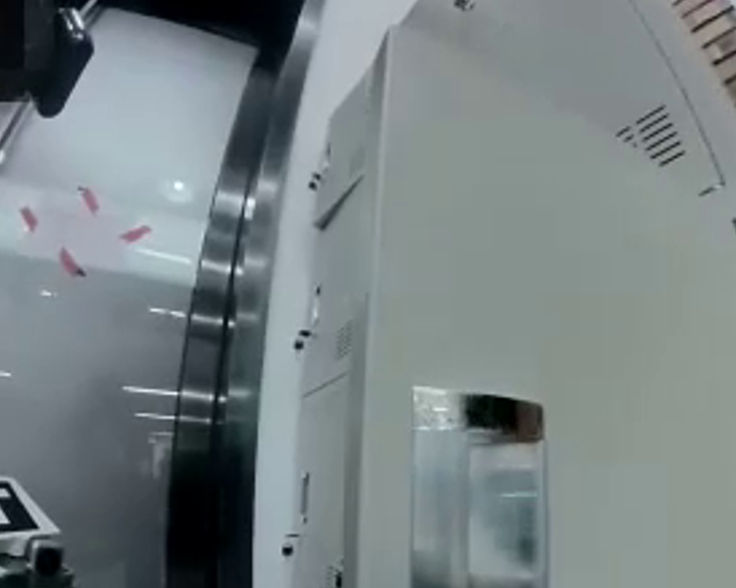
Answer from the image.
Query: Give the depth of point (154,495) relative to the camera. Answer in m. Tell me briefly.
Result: The distance from the camera to point (154,495) is 0.867 meters.
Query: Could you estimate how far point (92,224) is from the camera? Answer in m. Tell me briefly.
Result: Point (92,224) has a depth from the camera of 1.076 meters.
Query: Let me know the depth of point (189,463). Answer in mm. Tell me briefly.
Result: In this image, the depth of point (189,463) is roughly 910 millimeters.
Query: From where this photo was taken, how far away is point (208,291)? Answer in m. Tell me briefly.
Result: Seen from the camera, point (208,291) lies at a depth of 1.123 meters.
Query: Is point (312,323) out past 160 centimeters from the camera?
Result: No.
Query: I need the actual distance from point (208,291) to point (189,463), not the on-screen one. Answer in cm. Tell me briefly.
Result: Going straight from point (208,291) to point (189,463) covers 46.8 centimeters.
